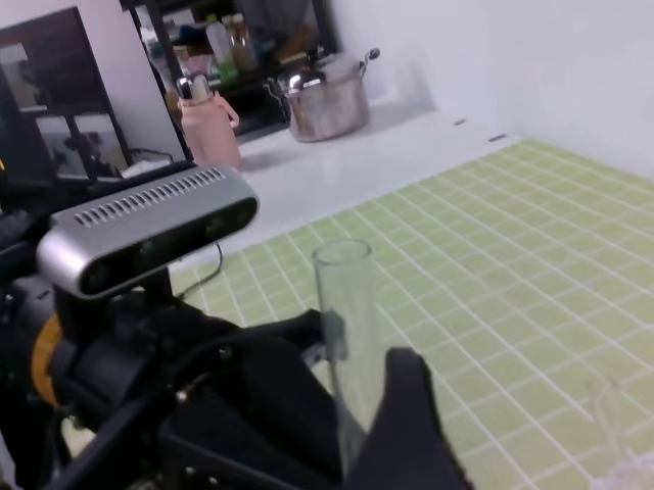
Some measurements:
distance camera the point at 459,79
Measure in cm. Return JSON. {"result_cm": 124.8}
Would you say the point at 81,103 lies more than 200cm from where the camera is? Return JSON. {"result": false}
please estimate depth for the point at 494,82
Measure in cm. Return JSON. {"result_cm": 113.0}
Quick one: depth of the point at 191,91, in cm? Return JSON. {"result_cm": 132.5}
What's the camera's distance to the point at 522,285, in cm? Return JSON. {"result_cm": 71.4}
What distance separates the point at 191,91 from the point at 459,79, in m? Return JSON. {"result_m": 0.555}
